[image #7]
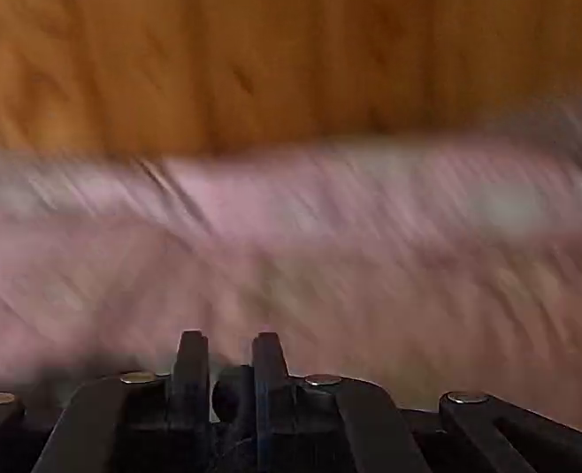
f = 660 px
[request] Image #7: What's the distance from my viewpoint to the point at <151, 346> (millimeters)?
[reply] 445 mm
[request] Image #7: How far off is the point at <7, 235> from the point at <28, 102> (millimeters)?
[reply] 113 mm
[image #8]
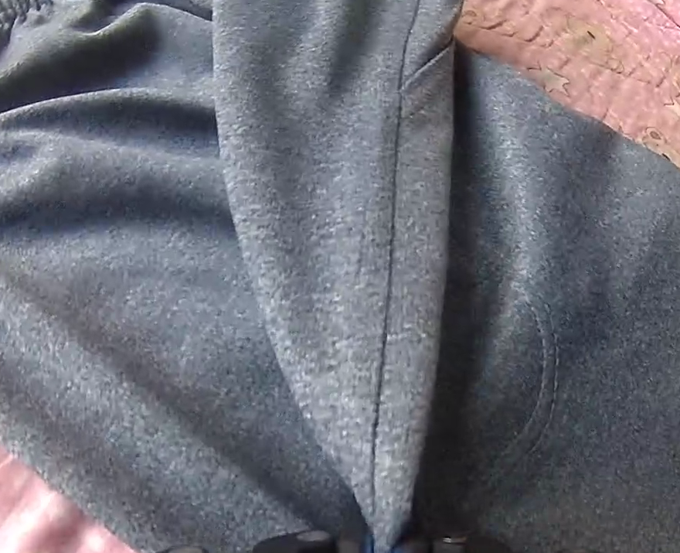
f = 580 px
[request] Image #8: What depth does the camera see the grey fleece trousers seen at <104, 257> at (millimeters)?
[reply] 161 mm
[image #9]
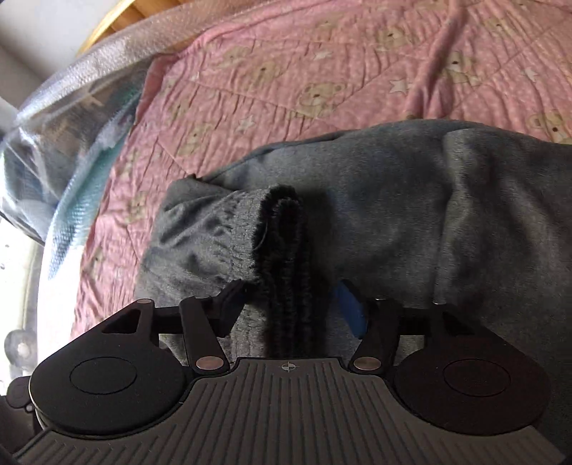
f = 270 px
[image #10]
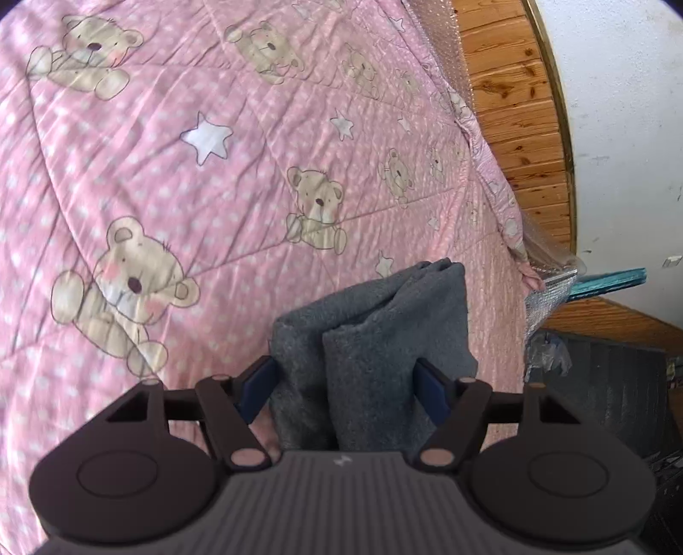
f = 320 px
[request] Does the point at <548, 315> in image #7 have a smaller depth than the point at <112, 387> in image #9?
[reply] nope
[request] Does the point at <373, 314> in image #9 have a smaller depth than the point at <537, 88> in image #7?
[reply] yep
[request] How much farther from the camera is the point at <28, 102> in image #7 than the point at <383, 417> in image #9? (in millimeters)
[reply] 409 mm
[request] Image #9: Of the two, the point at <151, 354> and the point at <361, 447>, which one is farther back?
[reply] the point at <151, 354>
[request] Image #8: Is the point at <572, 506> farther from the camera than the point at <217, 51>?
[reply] nope
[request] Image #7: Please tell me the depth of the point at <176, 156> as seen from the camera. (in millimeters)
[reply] 472 mm
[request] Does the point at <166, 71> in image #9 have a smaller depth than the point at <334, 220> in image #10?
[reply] nope
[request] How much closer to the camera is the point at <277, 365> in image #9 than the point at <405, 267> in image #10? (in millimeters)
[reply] 224 mm
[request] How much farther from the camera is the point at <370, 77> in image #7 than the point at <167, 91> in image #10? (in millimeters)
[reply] 304 mm
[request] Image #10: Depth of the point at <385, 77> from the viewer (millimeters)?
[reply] 297 mm
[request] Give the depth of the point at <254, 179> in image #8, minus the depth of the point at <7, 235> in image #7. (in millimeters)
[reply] -334 mm
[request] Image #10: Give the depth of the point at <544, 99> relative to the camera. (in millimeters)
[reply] 413 mm
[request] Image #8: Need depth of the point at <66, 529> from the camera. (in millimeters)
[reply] 123 mm
